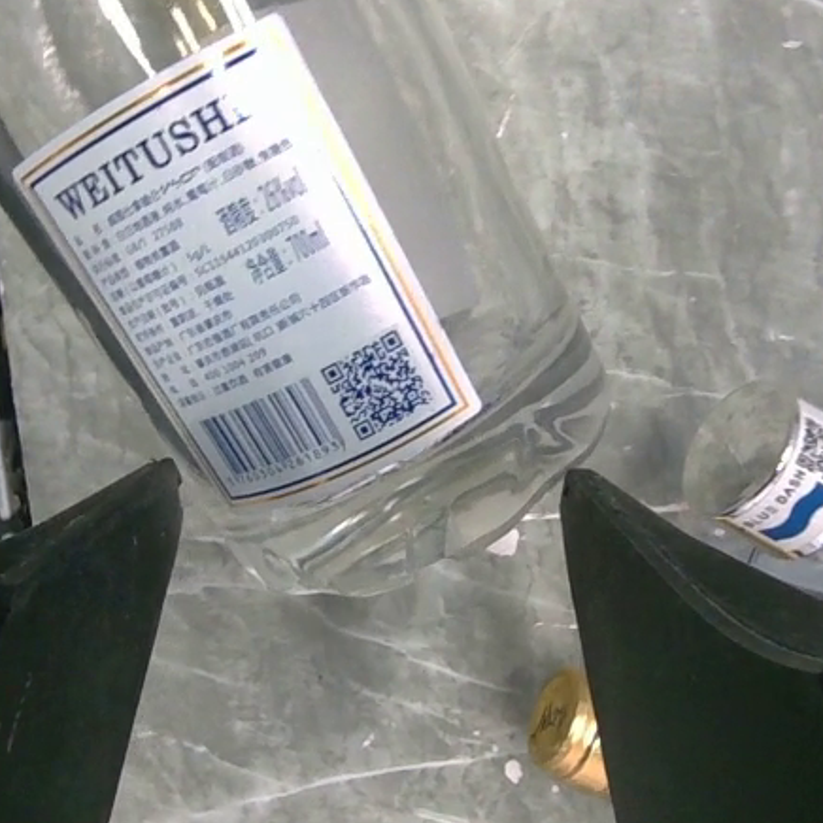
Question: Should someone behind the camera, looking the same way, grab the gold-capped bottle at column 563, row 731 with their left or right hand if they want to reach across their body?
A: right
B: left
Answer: B: left

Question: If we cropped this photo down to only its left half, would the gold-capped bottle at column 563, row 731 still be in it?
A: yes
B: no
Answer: B: no

